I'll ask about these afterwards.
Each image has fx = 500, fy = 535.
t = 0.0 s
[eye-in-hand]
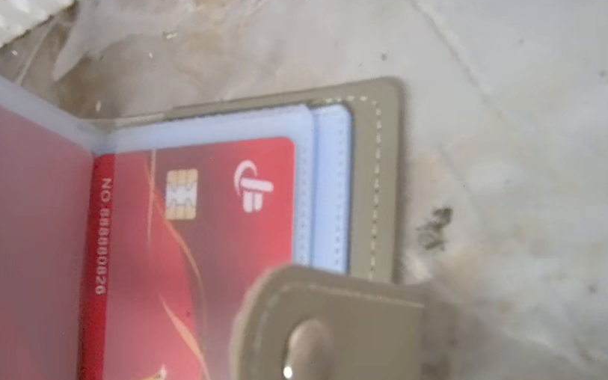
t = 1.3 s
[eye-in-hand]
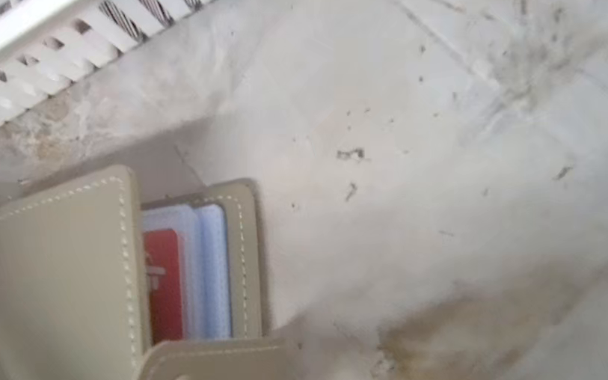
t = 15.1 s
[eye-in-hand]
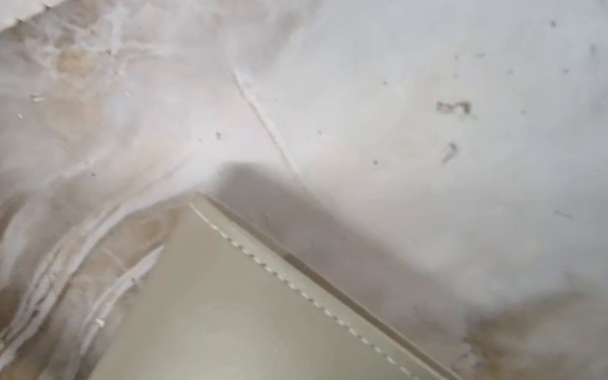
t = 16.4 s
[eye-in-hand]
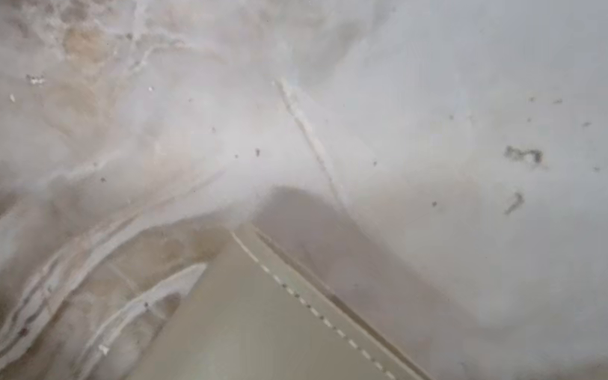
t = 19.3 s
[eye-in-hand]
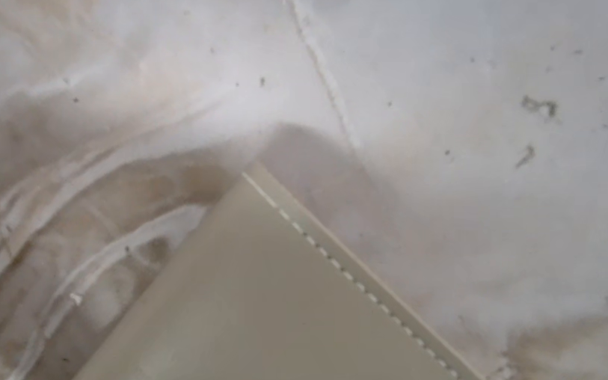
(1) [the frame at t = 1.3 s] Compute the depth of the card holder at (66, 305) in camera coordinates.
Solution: 11.8 cm.
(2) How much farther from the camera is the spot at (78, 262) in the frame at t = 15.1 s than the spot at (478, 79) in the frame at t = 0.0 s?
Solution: 2.6 cm.
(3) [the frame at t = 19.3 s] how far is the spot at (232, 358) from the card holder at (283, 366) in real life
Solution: 1.0 cm.
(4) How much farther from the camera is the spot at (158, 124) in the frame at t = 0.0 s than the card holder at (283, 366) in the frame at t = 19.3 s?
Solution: 2.6 cm.
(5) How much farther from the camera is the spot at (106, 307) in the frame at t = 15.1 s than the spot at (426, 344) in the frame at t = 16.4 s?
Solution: 2.0 cm.
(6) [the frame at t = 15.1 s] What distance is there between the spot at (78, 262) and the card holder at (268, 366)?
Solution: 6.5 cm.
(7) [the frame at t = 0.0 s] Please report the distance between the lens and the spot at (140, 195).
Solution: 11.5 cm.
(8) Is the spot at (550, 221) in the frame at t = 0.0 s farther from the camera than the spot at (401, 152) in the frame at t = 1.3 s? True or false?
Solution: False.
